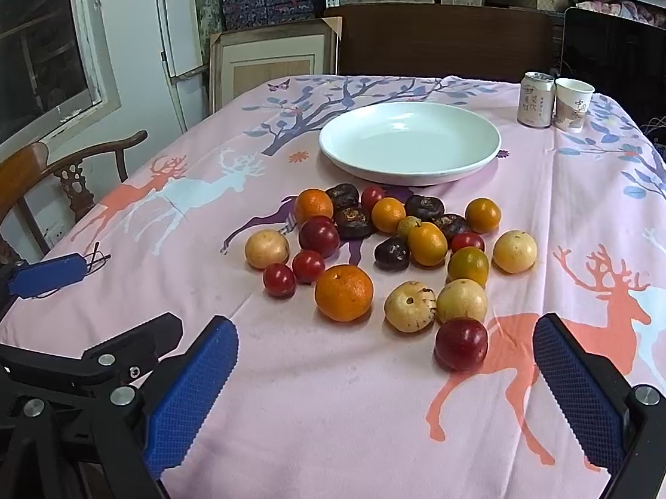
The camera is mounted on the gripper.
In OpenGL-style texture coordinates with v = 0 at the bottom of the image, which has the greater v, the orange at (342, 288) or the paper cup?
Options: the orange | the paper cup
Answer:
the paper cup
Coming at the orange at (342, 288) from the same side as the dark red fruit at (462, 339): is that the left or right in the camera image?
Options: left | right
Answer:
right
Taking x as the pixel column, increasing rightward, which object would argmin over x return: the paper cup or the orange at (342, 288)?
Options: the paper cup | the orange
Answer:
the orange
If a sideways scanning beam hits the paper cup after the dark red fruit at (462, 339), is it travelling toward the left or right?
Options: left | right
Answer:
right
